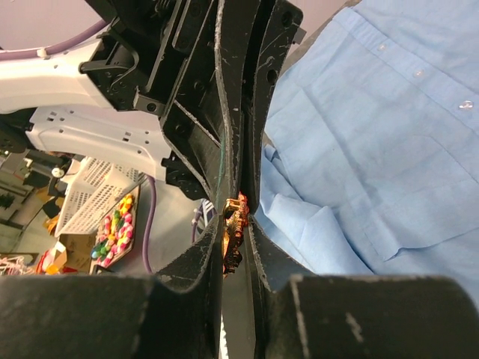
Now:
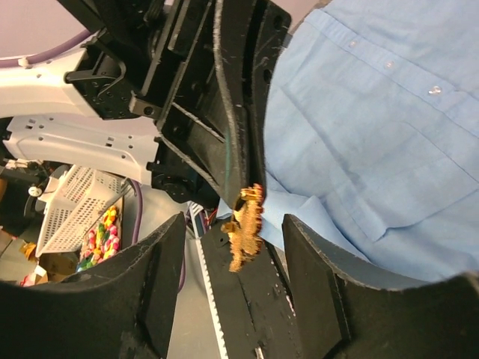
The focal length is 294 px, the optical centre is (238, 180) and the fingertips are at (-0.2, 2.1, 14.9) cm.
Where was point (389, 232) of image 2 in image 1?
[402, 252]
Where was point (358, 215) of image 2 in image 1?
[371, 230]
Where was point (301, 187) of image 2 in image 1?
[314, 195]
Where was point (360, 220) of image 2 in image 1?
[372, 236]
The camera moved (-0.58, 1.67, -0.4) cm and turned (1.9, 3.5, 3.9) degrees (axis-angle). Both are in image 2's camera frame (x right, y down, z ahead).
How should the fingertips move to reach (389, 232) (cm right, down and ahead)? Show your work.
Same point in image 1: (402, 252)
Lens distortion: small
Without the rotation = (402, 252) rotated by (-1.9, -3.5, -3.9) degrees = (385, 249)
Parallax in y = 249 - 232 = 17 px
Pixels from centre = 249 - 180 = 69 px
Depth = (focal length · move down - pixels from centre · move ahead) / parallax = (294 · 1.67 - 69 · (-0.4)) / 17 = (490.98 - (-27.6)) / 17 = 518.58 / 17 = 30.5 cm
Right of the camera ≈ 15.9 cm
Down from the camera ≈ 5.4 cm
Offset = (right, down, depth) - fingertips = (15.9, 5.4, 30.5) - (-0.2, 2.1, 14.9) = (16.1, 3.3, 15.6) cm
Between the fingers? no
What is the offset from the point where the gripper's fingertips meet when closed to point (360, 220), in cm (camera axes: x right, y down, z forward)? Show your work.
Same point in image 1: (372, 236)
Lens distortion: small
Without the rotation = (372, 236) rotated by (-1.9, -3.5, -3.9) degrees = (355, 236)
Parallax in y = 236 - 220 = 16 px
Pixels from centre = 236 - 180 = 56 px
Depth = (focal length · move down - pixels from centre · move ahead) / parallax = (294 · 1.67 - 56 · (-0.4)) / 16 = (490.98 - (-22.4)) / 16 = 513.38 / 16 = 32.1 cm
Right of the camera ≈ 13.5 cm
Down from the camera ≈ 4.4 cm
Offset = (right, down, depth) - fingertips = (13.5, 4.4, 32.1) - (-0.2, 2.1, 14.9) = (13.7, 2.3, 17.2) cm
Between the fingers? no
